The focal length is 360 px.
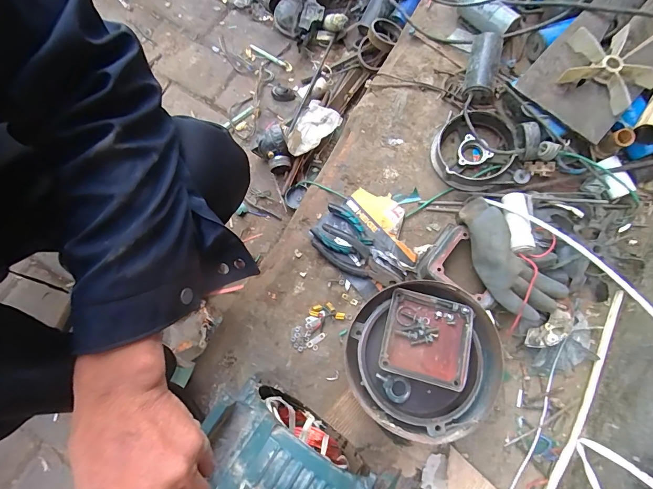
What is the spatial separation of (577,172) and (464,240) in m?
0.233

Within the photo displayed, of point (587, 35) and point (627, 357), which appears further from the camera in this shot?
point (587, 35)

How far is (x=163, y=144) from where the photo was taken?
0.287m

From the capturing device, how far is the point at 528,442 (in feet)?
1.677

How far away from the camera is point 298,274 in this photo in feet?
1.920

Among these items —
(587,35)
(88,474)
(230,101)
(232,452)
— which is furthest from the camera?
(230,101)

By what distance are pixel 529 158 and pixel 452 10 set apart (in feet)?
1.108

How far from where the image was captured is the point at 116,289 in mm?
258

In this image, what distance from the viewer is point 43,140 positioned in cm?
24.8

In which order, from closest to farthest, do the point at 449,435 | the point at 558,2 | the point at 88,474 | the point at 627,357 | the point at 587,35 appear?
the point at 88,474, the point at 449,435, the point at 627,357, the point at 587,35, the point at 558,2

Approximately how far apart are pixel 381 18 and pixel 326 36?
0.491 ft

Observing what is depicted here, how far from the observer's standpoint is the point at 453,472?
49.3 centimetres

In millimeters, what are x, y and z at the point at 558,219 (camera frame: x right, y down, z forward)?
(363, -39, 557)

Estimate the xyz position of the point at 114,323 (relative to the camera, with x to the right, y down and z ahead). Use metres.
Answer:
(-0.154, 0.058, 0.259)

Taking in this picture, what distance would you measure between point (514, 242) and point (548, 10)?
1.387 feet

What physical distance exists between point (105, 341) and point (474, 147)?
0.591 metres

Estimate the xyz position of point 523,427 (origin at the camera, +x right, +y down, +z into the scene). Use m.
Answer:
(0.284, 0.264, 0.513)

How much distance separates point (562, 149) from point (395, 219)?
0.266m

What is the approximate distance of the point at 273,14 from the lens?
0.899 m

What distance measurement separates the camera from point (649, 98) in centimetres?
54.7

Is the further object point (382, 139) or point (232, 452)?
point (382, 139)

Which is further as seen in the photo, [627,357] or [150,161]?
[627,357]

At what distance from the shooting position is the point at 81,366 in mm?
254
